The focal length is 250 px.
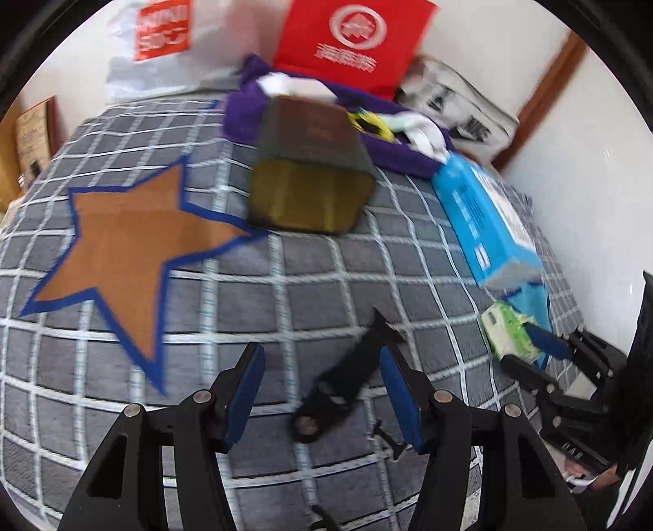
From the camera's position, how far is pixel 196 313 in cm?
12.8

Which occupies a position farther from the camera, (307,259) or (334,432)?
(307,259)

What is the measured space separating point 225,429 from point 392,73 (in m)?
0.512

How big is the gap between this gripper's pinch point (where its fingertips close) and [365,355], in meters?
0.032

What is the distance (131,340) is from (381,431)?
0.153m

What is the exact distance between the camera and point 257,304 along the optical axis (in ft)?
0.468

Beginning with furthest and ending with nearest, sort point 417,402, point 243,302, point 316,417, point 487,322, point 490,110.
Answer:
point 490,110 → point 487,322 → point 243,302 → point 316,417 → point 417,402

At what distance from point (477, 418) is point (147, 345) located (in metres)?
0.155

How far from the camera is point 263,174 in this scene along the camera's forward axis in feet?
0.438

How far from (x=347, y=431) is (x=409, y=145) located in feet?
1.241

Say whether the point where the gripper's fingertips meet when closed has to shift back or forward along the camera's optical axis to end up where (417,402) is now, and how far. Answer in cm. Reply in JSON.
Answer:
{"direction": "back", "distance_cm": 5.8}

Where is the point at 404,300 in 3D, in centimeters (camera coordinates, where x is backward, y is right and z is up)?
(-18.0, 6.1, -1.2)

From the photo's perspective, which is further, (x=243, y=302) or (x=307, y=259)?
(x=307, y=259)

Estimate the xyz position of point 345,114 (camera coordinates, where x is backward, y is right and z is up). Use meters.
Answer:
(-0.189, 0.021, 0.153)

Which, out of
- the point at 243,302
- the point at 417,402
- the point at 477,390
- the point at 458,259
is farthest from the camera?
the point at 458,259

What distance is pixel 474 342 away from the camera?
0.182 meters

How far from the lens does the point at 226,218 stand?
166mm

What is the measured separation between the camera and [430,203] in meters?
0.267

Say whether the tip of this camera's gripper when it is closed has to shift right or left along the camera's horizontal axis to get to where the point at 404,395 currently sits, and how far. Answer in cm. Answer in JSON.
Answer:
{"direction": "right", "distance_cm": 3.0}

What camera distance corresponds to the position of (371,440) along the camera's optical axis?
0.402 ft

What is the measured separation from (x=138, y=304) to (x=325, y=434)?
12.9cm

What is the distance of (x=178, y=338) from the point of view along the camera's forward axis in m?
0.118

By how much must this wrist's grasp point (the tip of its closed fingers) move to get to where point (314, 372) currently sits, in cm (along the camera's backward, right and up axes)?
(-0.2, -0.4, -1.4)

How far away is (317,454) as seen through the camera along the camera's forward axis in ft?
0.365

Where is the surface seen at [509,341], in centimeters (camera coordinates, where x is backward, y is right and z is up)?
(-15.9, 15.2, -4.6)

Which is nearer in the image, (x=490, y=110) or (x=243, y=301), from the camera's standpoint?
(x=243, y=301)

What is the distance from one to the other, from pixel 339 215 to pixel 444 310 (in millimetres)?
114
